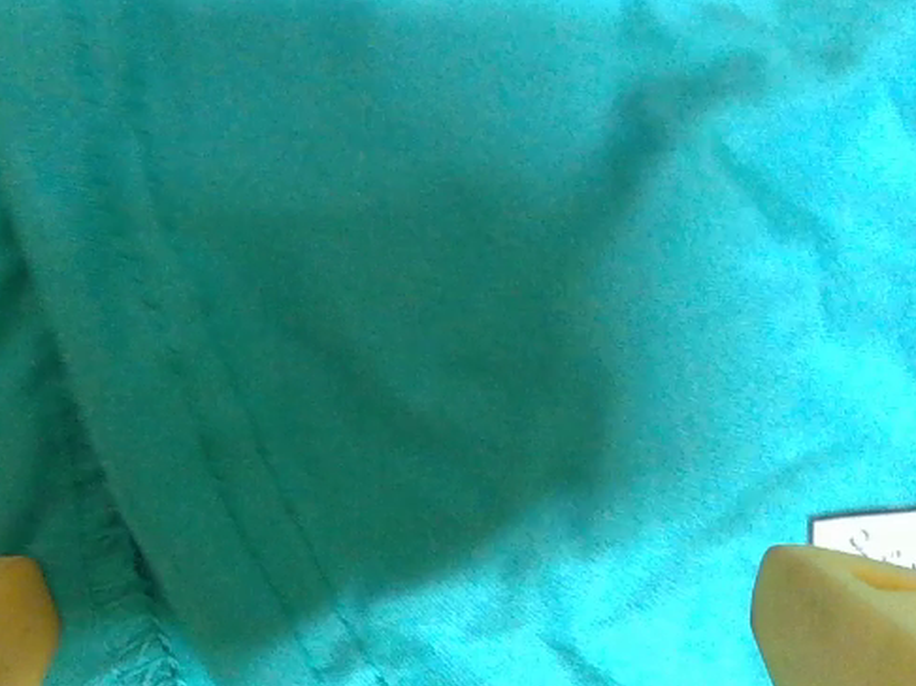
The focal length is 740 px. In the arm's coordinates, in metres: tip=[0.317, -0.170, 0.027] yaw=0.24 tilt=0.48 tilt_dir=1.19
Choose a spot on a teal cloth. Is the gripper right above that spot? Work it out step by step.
Teal cloth: pixel (457, 249)
Where the gripper would land: (370, 552)
Gap right in the picture: about 0.014 m
Gap up in the picture: about 0.043 m
Picture right, in the arm's axes = (cos(yaw), sin(yaw)) = (cos(0.24), sin(0.24)) = (0.971, 0.238)
Picture up, in the arm's axes = (-sin(yaw), cos(yaw)) = (-0.238, 0.971)
Move = gap right * picture right + gap up * picture up = 0.014 * (0.971, 0.238) + 0.043 * (-0.238, 0.971) = (0.003, 0.045) m
Target = tip + move = (0.317, -0.170) + (0.003, 0.045) = (0.320, -0.125) m
Length of the move = sqrt(0.003^2 + 0.045^2) = 0.045 m
Lined up (within 0.02 m)? 0.045 >= 0.02, so no
